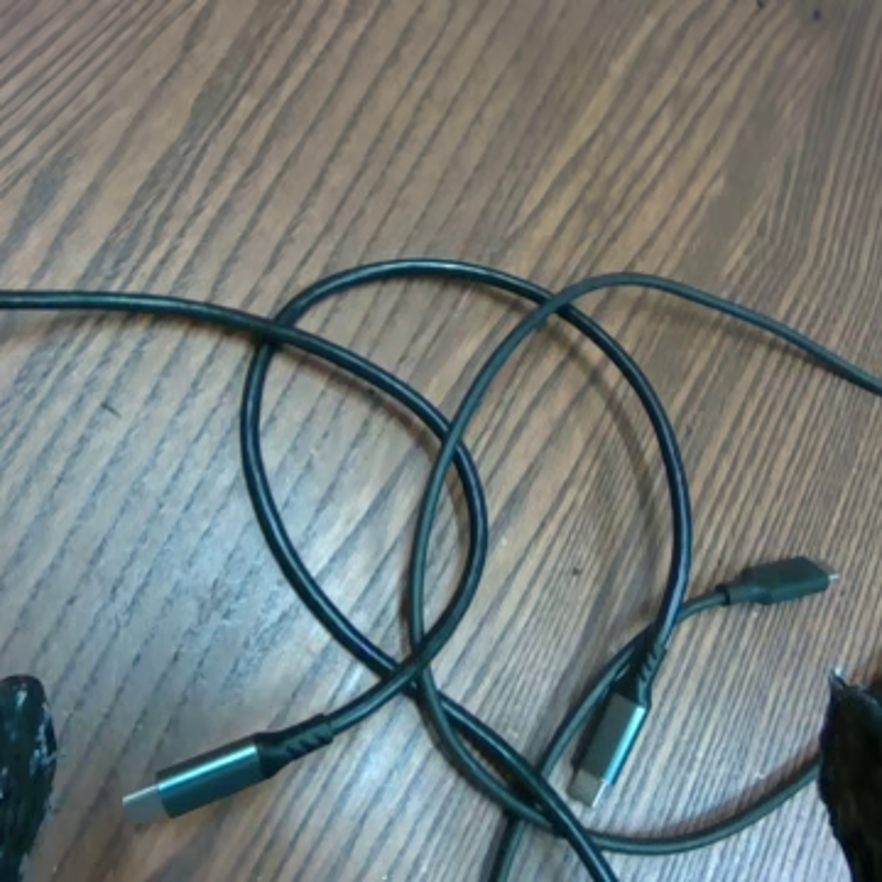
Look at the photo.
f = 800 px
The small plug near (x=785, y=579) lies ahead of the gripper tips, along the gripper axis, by 11.6 cm.
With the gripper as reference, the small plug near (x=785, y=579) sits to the right.
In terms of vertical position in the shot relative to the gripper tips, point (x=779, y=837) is further down.
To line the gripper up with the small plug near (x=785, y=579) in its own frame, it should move 9.7 cm to the right and 6.3 cm down.
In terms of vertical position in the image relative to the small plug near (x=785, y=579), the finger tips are further down.
